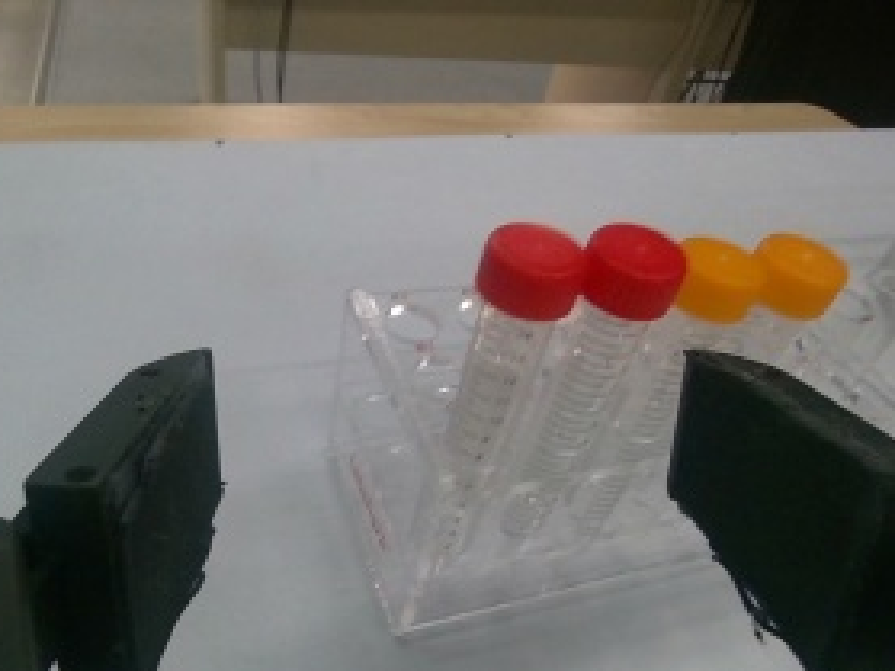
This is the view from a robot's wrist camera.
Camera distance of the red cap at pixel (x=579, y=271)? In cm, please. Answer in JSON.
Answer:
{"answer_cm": 13.8}
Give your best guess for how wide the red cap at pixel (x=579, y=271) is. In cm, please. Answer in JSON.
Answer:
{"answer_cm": 2.0}
